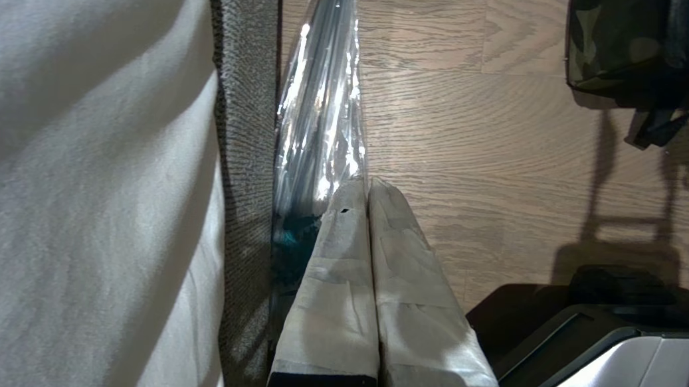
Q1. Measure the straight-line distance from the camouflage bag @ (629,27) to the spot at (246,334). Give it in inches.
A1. Around 18.9 inches.

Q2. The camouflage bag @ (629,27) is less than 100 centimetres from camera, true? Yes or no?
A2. yes

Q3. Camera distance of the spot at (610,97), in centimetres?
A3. Its depth is about 57.3 centimetres.

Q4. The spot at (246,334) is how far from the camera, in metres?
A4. That's 0.334 metres.

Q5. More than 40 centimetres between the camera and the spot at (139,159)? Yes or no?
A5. no

